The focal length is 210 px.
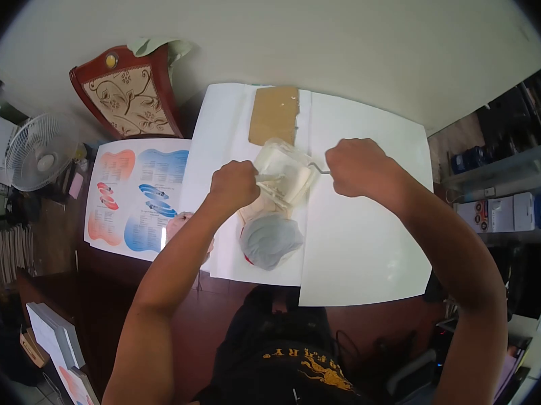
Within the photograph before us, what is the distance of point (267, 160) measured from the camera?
0.596m

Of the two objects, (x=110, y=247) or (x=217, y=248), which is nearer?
(x=217, y=248)

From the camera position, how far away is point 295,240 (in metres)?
0.562

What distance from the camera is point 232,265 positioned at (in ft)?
1.785

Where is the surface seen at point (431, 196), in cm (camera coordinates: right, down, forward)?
(18.7, -0.8, 18.8)

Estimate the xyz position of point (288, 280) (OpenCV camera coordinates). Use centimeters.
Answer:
(4.9, 21.7, 54.9)

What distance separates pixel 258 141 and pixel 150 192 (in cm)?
50.1

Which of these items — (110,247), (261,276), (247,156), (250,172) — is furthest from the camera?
(110,247)

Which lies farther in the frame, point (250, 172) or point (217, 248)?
point (217, 248)

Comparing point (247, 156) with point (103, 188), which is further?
point (103, 188)

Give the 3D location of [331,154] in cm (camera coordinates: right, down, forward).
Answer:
(8.9, -7.1, 29.0)

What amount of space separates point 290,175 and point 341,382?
0.518 m

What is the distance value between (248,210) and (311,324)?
13.79 inches

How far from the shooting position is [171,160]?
2.574 ft

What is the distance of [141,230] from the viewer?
2.397 ft

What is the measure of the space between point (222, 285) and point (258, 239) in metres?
0.800

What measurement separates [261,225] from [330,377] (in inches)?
15.98

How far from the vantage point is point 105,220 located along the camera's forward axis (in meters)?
0.724

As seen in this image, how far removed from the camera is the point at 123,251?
716 mm

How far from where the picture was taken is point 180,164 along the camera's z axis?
791 millimetres

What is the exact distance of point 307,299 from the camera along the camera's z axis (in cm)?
54.2

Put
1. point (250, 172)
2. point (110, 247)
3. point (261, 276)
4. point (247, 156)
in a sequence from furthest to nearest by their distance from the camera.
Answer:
1. point (110, 247)
2. point (247, 156)
3. point (261, 276)
4. point (250, 172)

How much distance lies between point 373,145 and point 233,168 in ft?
0.776
